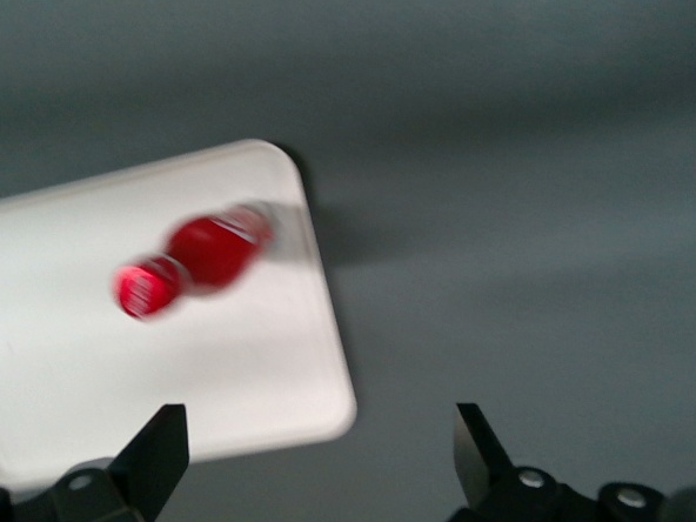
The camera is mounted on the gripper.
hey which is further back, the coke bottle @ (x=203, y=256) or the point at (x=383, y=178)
the point at (x=383, y=178)
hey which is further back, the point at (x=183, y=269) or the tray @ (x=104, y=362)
the tray @ (x=104, y=362)
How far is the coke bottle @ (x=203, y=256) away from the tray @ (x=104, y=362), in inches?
approximately 9.2 inches
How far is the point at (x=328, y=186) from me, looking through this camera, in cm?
approximately 37.1 centimetres
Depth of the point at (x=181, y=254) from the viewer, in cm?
approximately 24.7 centimetres
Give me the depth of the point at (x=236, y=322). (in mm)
approximately 398 millimetres
